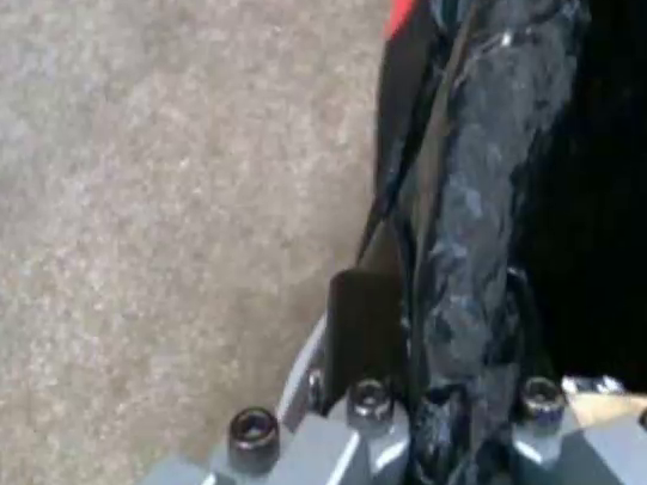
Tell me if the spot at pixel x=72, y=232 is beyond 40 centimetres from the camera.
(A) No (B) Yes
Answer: A
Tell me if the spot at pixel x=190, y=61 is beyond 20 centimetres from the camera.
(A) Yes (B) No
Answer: A
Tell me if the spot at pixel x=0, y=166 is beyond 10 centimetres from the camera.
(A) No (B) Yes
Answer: B
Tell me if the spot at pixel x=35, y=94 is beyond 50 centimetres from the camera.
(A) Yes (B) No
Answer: B
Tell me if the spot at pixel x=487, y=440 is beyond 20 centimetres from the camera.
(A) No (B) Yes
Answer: A
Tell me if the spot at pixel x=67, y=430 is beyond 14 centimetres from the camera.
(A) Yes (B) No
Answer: A
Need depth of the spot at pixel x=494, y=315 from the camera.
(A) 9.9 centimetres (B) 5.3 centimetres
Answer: A
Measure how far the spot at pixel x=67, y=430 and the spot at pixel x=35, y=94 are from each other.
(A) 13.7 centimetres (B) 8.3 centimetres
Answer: A
